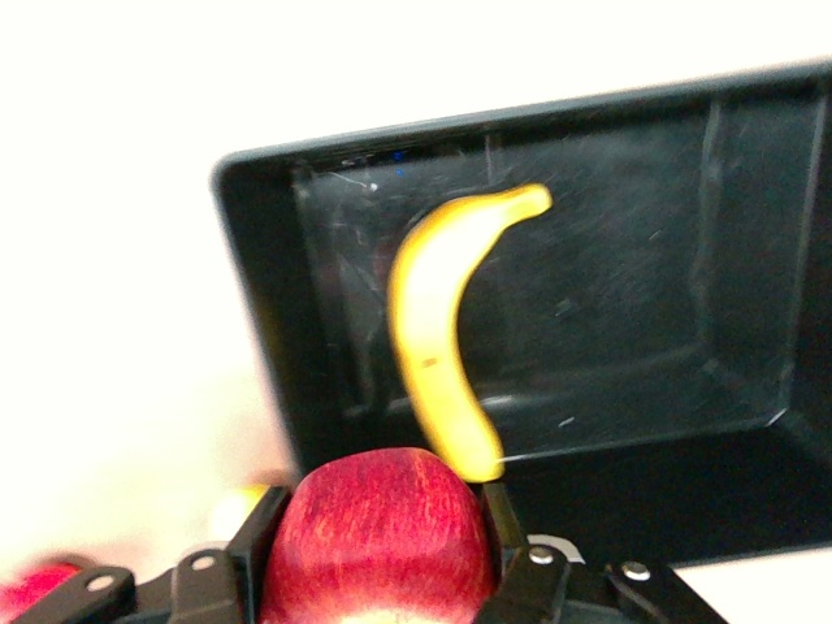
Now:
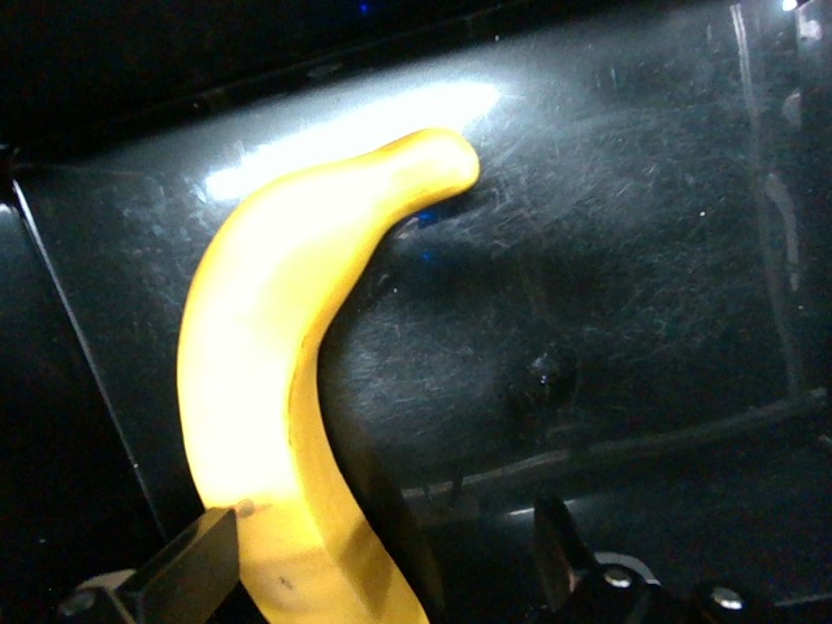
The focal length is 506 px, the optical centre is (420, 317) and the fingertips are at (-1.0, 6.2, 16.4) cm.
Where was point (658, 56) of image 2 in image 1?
[641, 156]
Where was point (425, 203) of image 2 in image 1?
[523, 219]
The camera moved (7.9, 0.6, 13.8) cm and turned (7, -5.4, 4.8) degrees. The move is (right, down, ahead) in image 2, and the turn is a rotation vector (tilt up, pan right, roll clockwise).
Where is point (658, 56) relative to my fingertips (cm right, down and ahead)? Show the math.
In image 1: (641, 156)
Lens distortion: small
Corrected for the turn = (641, 156) rotated by (-7, 5.4, -4.8) degrees = (680, 196)
Shift in y = 196 - 56 = 140 px
Pixels from centre = 196 - 317 = -121 px
Depth = (focal length · move down - pixels from centre · move ahead) / shift = (506 · 0.6 - (-121) · 13.8) / 140 = (303.6 - (-1669.8)) / 140 = 1973.4 / 140 = 14.1 cm
Right of the camera = (x - centre x) · depth / focal length = (658 - 420) · 14.1 / 506 = 6.6 cm
Down from the camera = (y - centre y) · depth / focal length = (56 - 317) · 14.1 / 506 = -7.3 cm
From the fingertips = (right, down, depth) - fingertips = (6.6, -7.3, 14.1) - (-1.0, 6.2, 16.4) = (7.6, -13.5, -2.3) cm
Between the fingers? no
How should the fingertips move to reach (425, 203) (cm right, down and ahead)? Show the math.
In image 1: (523, 219)
Lens distortion: small
Corrected for the turn = (523, 219) rotated by (-7, 5.4, -4.8) degrees = (565, 270)
Shift in x = 565 - 425 = 140 px
Pixels from centre = 565 - 420 = 145 px
Depth = (focal length · move right - pixels from centre · move ahead) / shift = (506 · 7.9 - 145 · 13.8) / 140 = (3997.4 - 2001) / 140 = 1996.4 / 140 = 14.3 cm
Right of the camera = (x - centre x) · depth / focal length = (425 - 420) · 14.3 / 506 = 0.1 cm
Down from the camera = (y - centre y) · depth / focal length = (203 - 317) · 14.3 / 506 = -3.2 cm
From the fingertips = (right, down, depth) - fingertips = (0.1, -3.2, 14.3) - (-1.0, 6.2, 16.4) = (1.1, -9.4, -2.1) cm
Between the fingers? no
